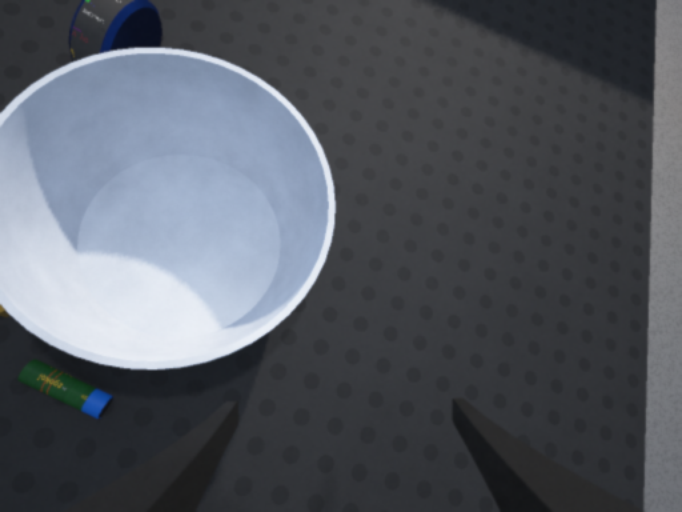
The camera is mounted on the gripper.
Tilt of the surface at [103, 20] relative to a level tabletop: 20°
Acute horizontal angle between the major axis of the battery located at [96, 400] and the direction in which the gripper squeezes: 27°
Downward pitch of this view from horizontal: 69°
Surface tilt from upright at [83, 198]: 24°
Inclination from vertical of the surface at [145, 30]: 0°
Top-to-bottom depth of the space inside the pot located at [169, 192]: 109 mm
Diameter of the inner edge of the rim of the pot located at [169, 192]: 217 mm
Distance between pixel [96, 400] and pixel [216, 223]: 172 mm
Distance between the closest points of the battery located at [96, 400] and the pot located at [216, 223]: 41 mm
